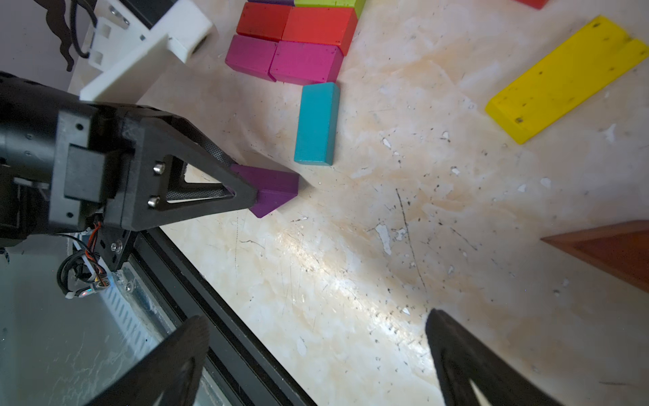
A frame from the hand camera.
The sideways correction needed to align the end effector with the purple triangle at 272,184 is 3.7 cm left.
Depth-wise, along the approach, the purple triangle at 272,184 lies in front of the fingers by 10.7 cm.
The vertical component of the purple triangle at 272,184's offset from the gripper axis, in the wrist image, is 1.2 cm up.
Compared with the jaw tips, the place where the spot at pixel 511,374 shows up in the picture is lower.
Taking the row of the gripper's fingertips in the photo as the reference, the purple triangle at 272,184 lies above it.
